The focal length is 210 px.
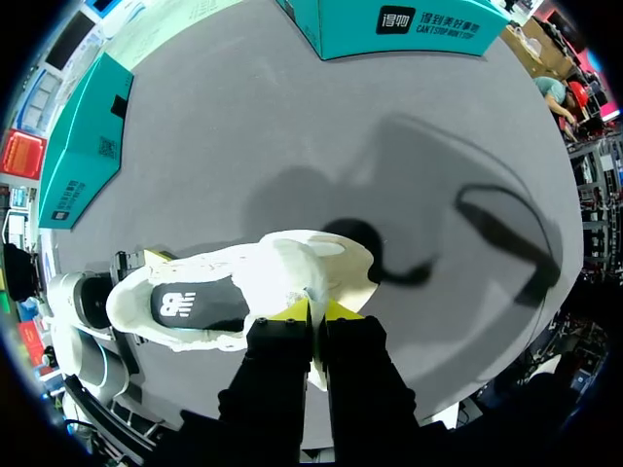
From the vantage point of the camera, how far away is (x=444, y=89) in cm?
21.7

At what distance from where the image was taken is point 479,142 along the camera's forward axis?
8.32 inches

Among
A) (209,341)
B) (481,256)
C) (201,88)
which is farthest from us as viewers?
(201,88)

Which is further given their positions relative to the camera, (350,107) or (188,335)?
(350,107)

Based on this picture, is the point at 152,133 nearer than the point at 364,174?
No

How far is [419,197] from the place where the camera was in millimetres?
215

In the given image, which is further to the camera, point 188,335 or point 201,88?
point 201,88

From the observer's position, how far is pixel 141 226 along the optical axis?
23.7 cm

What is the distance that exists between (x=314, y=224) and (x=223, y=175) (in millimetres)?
127

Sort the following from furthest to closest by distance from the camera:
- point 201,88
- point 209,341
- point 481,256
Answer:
point 201,88 → point 481,256 → point 209,341

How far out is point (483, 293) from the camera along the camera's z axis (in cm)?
20.3

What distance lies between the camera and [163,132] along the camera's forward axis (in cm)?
24.0

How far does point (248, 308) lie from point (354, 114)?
0.253 metres

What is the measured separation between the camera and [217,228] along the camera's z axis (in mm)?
228

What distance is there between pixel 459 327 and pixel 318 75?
1.289 ft

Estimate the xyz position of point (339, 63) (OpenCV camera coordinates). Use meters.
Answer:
(0.033, -0.227, 0.227)

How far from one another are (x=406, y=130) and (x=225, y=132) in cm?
23.0

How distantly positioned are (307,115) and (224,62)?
0.643 ft

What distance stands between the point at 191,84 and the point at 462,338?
1.895 feet

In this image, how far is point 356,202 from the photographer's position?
0.220 meters

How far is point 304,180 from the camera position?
0.224 meters

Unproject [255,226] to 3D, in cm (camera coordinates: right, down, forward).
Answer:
(-6.8, 0.2, 22.5)

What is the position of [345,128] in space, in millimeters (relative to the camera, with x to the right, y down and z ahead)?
(34, -112, 223)
